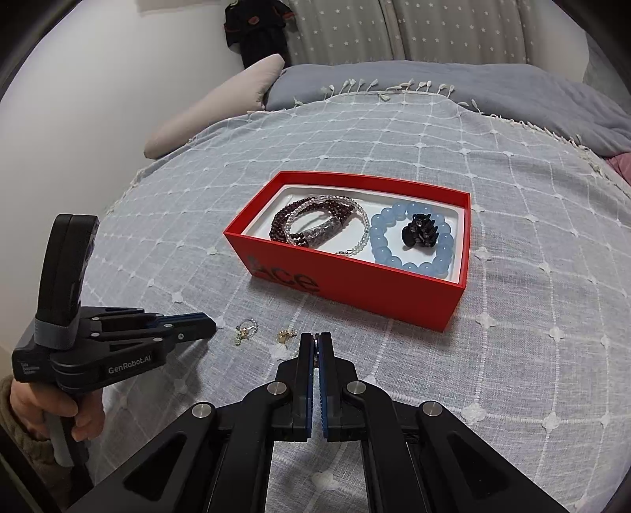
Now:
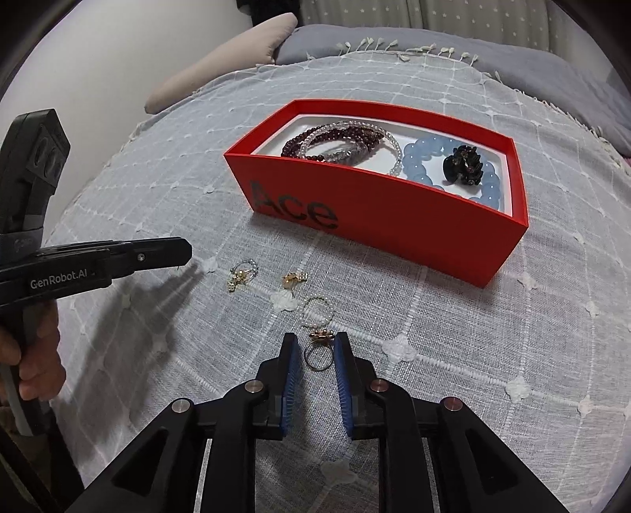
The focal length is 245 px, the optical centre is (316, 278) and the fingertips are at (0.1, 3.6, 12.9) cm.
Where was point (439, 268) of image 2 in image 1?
[403, 320]
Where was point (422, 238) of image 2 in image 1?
[384, 300]
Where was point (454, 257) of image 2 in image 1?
[412, 312]
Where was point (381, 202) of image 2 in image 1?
[349, 276]
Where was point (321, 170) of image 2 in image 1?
[302, 254]
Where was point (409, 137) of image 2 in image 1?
[378, 204]
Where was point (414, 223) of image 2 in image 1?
[376, 290]
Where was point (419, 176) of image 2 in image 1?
[380, 249]
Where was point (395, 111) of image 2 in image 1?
[365, 181]
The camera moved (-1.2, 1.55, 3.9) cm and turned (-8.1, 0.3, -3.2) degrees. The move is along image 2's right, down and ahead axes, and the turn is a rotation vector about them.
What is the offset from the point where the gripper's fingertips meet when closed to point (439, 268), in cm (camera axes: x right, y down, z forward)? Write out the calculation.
Same point in image 1: (403, 320)
Lens distortion: too large to triangulate
Depth by eye ≈ 13.0 cm
Right of the camera ≈ 7.2 cm
Down from the camera ≈ -0.5 cm
From the fingertips = (right, down, depth) - fingertips = (7.2, -0.5, 13.0) - (0.1, 3.6, 12.9) = (7.1, -4.1, 0.1) cm
Between the fingers? no
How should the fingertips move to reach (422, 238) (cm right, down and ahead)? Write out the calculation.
Same point in image 1: (384, 300)
Lens distortion: too large to triangulate
Depth by eye ≈ 11.8 cm
Right of the camera ≈ 5.5 cm
Down from the camera ≈ -2.1 cm
From the fingertips = (right, down, depth) - fingertips = (5.5, -2.1, 11.8) - (0.1, 3.6, 12.9) = (5.4, -5.7, -1.1) cm
Between the fingers? no
